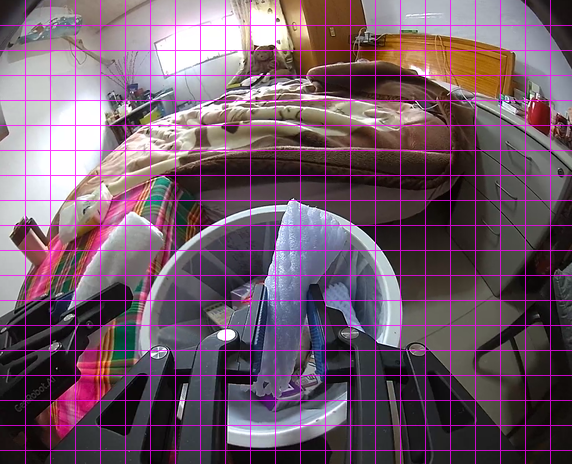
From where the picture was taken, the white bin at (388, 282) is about 0.167 m away.
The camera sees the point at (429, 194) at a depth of 0.536 m.
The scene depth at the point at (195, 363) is 0.060 m.
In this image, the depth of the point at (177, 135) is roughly 0.818 m.
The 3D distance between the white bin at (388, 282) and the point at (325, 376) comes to 0.125 m.
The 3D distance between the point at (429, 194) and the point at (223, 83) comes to 2.519 m.
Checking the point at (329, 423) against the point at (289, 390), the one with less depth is the point at (329, 423).
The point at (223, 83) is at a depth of 2.111 m.
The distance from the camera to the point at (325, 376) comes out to 0.063 m.
